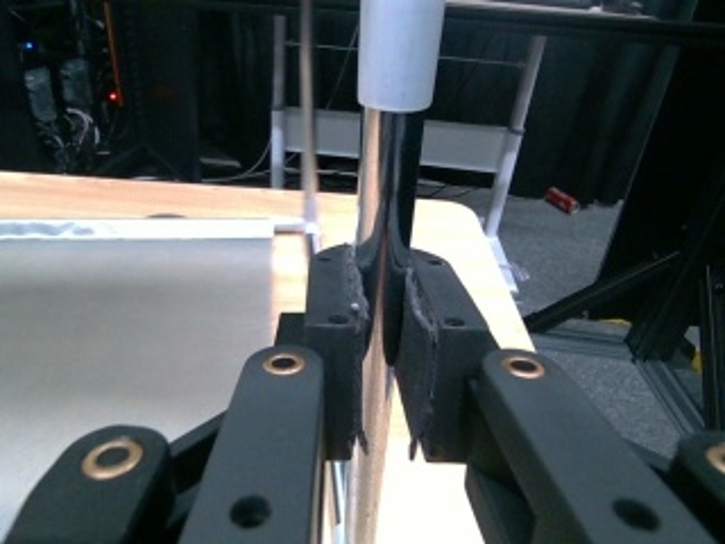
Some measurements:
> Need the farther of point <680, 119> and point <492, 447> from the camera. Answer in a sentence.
The farther one is point <680, 119>.
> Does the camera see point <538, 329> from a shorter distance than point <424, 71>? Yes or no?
No
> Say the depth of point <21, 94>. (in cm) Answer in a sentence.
Its depth is about 128.4 cm.
